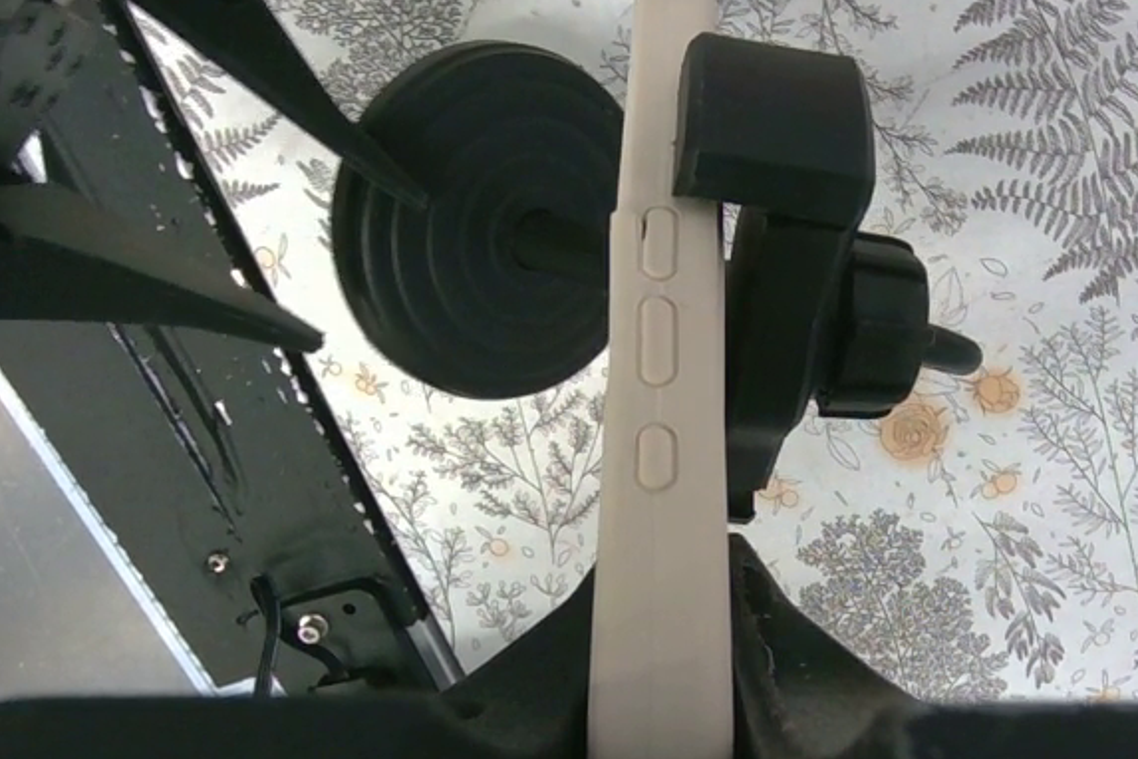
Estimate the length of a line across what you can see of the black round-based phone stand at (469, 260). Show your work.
True size ≈ 10.8 cm
Endpoints: (460, 395), (485, 42)
Apparent size = √((485 - 460)² + (395 - 42)²) = 354 px
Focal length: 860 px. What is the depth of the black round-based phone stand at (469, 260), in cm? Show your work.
Distance = focal length · true size / apparent size = 860 · 10.8 / 354 = 26.2 cm
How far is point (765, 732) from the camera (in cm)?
6.5
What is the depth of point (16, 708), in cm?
3.4
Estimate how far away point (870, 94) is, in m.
0.32
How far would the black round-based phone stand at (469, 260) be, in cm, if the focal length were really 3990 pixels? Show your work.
Distance = focal length · true size / apparent size = 3990 · 10.8 / 354 = 121.7 cm
